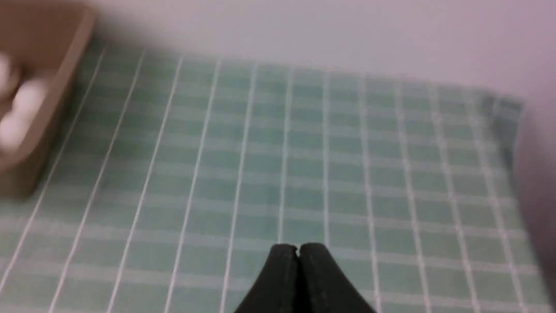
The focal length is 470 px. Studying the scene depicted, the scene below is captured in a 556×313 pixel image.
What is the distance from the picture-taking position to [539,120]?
67.9cm

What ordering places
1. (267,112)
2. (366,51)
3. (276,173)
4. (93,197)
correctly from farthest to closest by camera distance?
(366,51) → (267,112) → (276,173) → (93,197)

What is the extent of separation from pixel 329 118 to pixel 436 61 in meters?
0.17

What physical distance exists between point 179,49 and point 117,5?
0.294 ft

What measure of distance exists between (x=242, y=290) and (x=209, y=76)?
0.28 meters

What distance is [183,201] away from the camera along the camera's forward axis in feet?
1.58

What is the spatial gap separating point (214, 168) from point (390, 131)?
21.8cm

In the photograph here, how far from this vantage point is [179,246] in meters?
0.45

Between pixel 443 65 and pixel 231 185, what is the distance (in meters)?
0.33

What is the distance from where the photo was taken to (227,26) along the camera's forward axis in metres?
0.59

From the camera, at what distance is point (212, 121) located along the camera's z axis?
1.805ft

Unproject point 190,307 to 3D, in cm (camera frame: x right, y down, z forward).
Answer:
(-7.7, 13.3, 41.5)

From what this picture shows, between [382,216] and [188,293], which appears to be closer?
[188,293]

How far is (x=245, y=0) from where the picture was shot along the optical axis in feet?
1.85

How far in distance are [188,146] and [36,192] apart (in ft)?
0.51

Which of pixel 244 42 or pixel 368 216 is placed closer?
pixel 368 216

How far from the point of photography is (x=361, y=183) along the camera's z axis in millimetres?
517

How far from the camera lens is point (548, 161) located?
74.5 centimetres

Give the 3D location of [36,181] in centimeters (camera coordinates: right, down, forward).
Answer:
(-24.0, 2.4, 47.0)

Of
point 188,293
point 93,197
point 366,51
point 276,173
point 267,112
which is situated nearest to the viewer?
point 188,293

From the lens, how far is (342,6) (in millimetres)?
561

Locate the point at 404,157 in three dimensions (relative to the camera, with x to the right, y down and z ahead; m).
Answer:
(0.149, 0.002, 0.546)

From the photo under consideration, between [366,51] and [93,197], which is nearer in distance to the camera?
[93,197]
